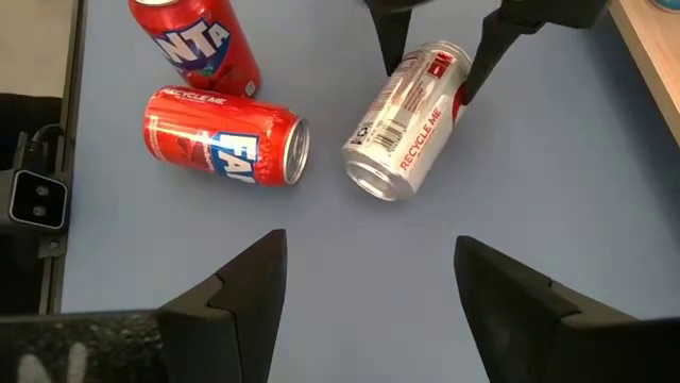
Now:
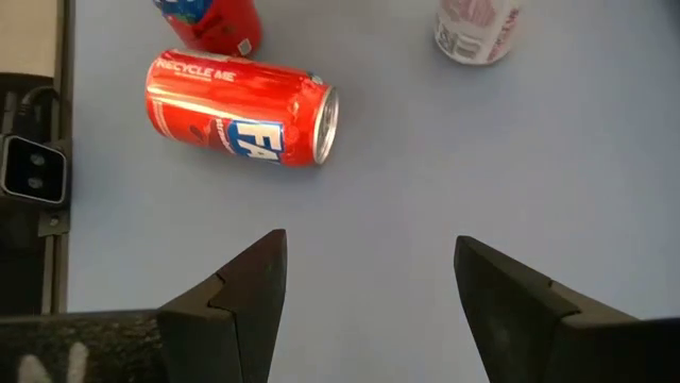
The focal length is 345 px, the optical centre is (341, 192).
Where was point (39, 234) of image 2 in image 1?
[39, 256]
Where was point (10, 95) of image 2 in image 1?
[22, 134]
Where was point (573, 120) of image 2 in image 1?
[514, 160]
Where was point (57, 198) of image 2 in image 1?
[58, 224]
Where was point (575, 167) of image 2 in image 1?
[514, 202]
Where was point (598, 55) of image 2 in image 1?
[538, 103]
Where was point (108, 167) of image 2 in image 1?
[104, 197]
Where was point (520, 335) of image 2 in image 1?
on the gripper
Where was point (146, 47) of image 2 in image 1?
[143, 90]
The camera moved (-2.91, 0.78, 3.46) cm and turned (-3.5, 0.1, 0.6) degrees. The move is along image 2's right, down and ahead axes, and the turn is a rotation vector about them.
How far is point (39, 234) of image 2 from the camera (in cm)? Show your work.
Same point in image 1: (39, 256)
Lens distortion: small
Without the rotation = (39, 256) rotated by (3.5, -0.1, -0.6) degrees = (41, 238)
Parallax in y = 238 - 234 = 4 px, too small to triangulate
Depth ≈ 25.8 cm
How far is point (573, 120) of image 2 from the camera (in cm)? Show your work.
Same point in image 1: (514, 160)
Lens distortion: small
Without the rotation = (514, 160) rotated by (3.5, -0.1, -0.6) degrees = (514, 137)
Parallax in x = 514 - 573 = -59 px
Pixels from centre = 514 - 341 = 173 px
Depth = (focal length · move right - pixels from centre · move ahead) / parallax = (345 · (-2.91) - 173 · 3.46) / (-59) = (-1003.95 - 598.58) / (-59) = -1602.53 / (-59) = 27.2 cm
